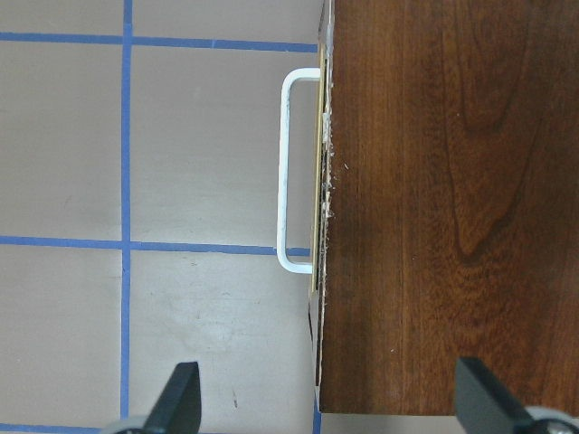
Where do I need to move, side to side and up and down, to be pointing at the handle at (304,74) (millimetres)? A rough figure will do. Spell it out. left: four millimetres; up: one hundred fifty-two millimetres
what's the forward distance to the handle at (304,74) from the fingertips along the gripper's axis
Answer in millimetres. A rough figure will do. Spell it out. one hundred ninety-four millimetres
